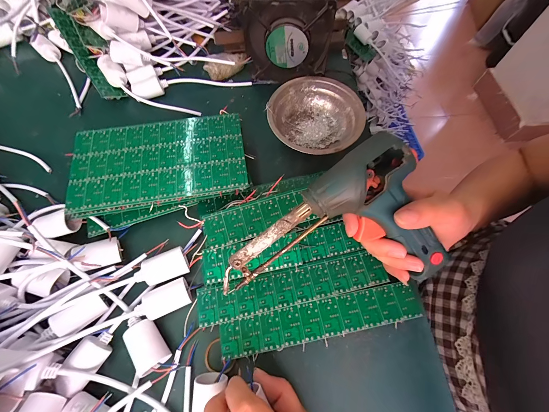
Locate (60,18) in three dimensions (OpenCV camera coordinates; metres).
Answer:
(-0.335, -0.293, 0.383)

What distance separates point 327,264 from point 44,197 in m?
0.372

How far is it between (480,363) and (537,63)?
156.4 cm

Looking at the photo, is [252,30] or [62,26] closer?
[252,30]

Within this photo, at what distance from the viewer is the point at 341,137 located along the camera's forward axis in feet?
1.162

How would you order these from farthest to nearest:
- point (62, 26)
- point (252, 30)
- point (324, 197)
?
point (62, 26) → point (252, 30) → point (324, 197)

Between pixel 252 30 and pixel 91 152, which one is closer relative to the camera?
pixel 91 152

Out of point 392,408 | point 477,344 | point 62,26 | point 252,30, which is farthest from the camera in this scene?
point 62,26

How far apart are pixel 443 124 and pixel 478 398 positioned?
144.2cm

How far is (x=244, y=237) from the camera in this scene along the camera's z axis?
25.8 centimetres

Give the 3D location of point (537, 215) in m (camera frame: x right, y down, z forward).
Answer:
(0.269, 0.010, 0.252)

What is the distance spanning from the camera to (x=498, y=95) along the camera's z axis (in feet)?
4.193

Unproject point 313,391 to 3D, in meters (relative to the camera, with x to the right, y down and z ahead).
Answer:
(0.038, 0.181, 0.240)

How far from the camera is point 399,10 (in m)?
1.676

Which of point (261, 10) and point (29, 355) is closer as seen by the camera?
point (29, 355)

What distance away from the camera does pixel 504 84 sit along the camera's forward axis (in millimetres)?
1267

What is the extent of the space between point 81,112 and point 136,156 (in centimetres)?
18.4

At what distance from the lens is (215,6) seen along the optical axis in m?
0.434

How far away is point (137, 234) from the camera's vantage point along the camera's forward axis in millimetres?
306

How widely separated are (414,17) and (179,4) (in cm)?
201.8

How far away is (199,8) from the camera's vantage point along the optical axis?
0.428 meters

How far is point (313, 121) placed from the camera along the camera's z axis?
14.55 inches

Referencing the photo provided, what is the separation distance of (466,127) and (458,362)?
142.7 cm
